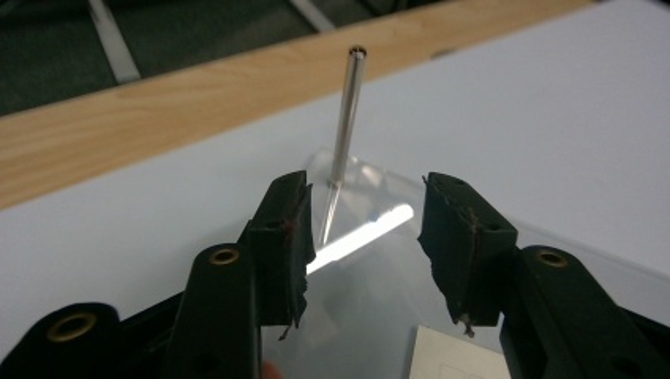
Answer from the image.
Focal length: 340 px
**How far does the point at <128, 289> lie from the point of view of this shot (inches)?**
Estimated at 5.0 inches.

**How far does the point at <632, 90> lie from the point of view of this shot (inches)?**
Close to 9.6 inches.

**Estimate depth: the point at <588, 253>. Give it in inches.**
Somewhere near 6.3 inches.

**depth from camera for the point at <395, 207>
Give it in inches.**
That's 6.4 inches.

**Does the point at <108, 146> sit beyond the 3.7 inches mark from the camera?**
Yes.

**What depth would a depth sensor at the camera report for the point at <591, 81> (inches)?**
9.7 inches from the camera.

